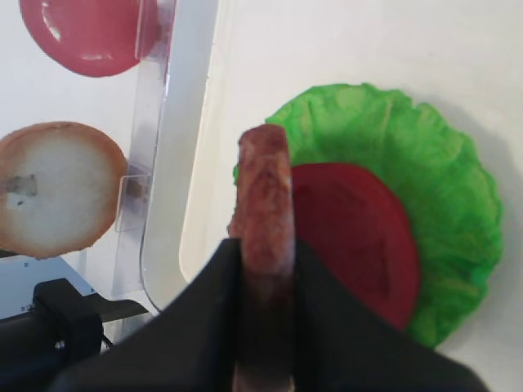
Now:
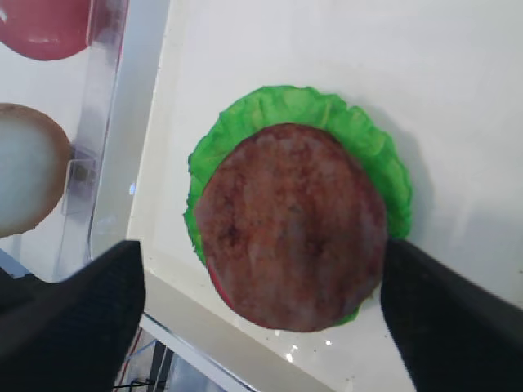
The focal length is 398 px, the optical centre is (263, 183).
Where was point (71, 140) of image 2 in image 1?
[126, 156]
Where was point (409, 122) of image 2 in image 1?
[494, 120]
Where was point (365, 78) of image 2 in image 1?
[436, 70]
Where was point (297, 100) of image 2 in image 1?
[352, 100]
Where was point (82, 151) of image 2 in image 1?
[137, 167]
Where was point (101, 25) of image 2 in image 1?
[153, 39]
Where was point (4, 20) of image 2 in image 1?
[58, 39]
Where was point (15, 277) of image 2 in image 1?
[83, 294]
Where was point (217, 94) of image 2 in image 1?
[266, 101]
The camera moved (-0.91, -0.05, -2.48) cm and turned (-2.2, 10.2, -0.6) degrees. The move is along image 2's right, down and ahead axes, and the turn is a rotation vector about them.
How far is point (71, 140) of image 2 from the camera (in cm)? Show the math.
Same point in image 1: (126, 156)
Lens distortion: small
With the camera's turn undone = (126, 156) rotated by (2.2, -10.2, 0.6) degrees = (40, 136)
Parallax in x = 40 - 71 = -31 px
Pixels from centre = 40 - 263 = -223 px
Depth = (focal length * move right - pixels from centre * move ahead) / parallax = (398 * (-0.91) - (-223) * (-2.48)) / (-31) = (-362.18 - 553.04) / (-31) = -915.22 / (-31) = 29.5 cm
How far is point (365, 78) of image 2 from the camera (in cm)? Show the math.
Same point in image 1: (436, 70)
Lens distortion: small
With the camera's turn undone = (436, 70) rotated by (2.2, -10.2, 0.6) degrees = (360, 62)
Parallax in y = 62 - 78 = -16 px
Pixels from centre = 62 - 183 = -121 px
Depth = (focal length * move down - pixels from centre * move ahead) / parallax = (398 * (-0.05) - (-121) * (-2.48)) / (-16) = (-19.9 - 300.08) / (-16) = -319.98 / (-16) = 20.0 cm
